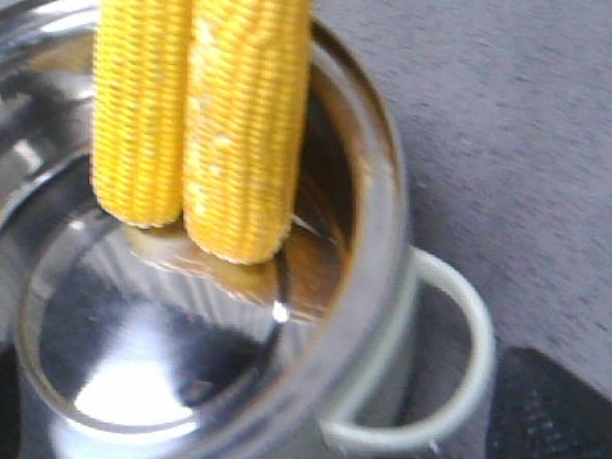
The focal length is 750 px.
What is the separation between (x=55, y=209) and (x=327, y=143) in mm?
150

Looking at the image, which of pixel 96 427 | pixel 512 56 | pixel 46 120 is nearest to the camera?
pixel 96 427

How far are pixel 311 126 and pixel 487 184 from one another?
6.40 inches

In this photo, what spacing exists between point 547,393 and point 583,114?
1.273 feet

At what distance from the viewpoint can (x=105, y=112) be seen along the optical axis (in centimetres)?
31.5

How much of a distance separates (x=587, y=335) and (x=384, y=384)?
0.175 m

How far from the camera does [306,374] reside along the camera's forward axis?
0.788ft

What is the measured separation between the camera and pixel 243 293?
0.347 m

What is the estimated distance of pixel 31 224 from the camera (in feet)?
1.193

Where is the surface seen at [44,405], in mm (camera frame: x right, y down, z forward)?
(-115, 78, 327)

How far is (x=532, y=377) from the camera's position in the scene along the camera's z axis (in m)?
0.108

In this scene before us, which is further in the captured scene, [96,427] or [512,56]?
[512,56]

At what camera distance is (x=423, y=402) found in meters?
0.369

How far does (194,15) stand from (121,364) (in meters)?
0.160

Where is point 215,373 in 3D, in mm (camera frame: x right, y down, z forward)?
(-40, 64, 333)

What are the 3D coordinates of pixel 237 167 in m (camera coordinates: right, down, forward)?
(-0.027, -0.025, 0.295)

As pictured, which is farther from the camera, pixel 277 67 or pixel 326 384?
pixel 277 67

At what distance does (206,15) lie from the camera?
0.897 feet

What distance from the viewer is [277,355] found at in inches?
12.94

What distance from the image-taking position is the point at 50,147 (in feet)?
1.186

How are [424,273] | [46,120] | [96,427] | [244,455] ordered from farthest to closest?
[46,120], [96,427], [424,273], [244,455]

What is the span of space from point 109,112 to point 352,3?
263mm

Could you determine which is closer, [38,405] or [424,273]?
[424,273]
